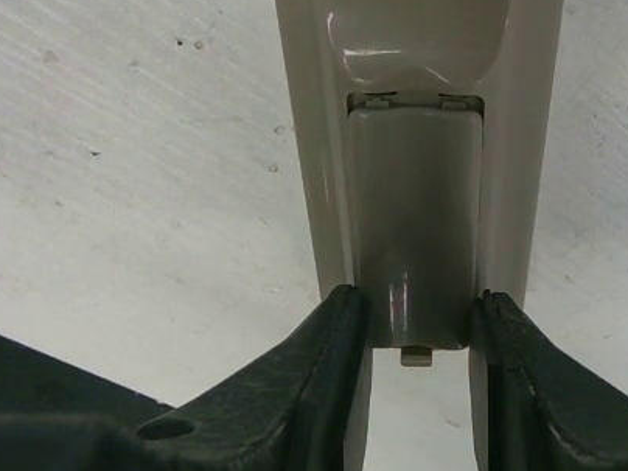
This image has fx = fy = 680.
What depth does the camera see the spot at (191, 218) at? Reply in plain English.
From the viewpoint of this photo, the spot at (191, 218) is 17.7 centimeters away.

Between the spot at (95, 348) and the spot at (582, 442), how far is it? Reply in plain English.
From the spot at (582, 442) to the spot at (95, 348) it is 18.5 centimeters.

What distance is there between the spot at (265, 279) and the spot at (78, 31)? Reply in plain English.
The segment joining the spot at (265, 279) and the spot at (78, 31) has a length of 7.6 centimeters.

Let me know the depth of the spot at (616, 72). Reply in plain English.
The depth of the spot at (616, 72) is 12.7 centimeters.

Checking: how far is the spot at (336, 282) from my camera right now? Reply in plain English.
The depth of the spot at (336, 282) is 15.5 centimeters.

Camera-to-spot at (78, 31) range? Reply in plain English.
Relative to the camera, the spot at (78, 31) sits at a depth of 14.5 centimeters.

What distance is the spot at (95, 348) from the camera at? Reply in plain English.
Measured from the camera, the spot at (95, 348) is 22.3 centimeters away.

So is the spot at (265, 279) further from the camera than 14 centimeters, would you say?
Yes.

